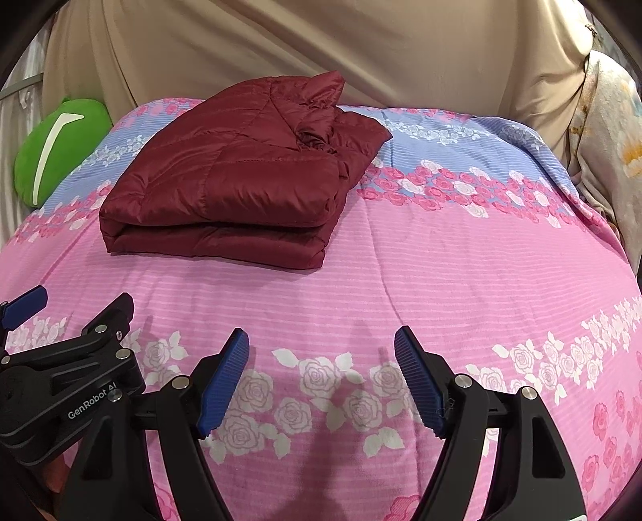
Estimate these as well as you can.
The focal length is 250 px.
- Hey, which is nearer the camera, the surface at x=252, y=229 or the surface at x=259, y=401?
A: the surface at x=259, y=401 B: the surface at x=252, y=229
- A
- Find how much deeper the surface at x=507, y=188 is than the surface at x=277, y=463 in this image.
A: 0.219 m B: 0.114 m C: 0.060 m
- A
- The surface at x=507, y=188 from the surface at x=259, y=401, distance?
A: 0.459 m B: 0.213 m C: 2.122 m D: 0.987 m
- A
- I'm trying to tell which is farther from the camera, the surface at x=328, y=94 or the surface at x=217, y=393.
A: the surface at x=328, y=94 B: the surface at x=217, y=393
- A
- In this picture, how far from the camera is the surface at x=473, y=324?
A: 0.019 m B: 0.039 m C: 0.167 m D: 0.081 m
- C
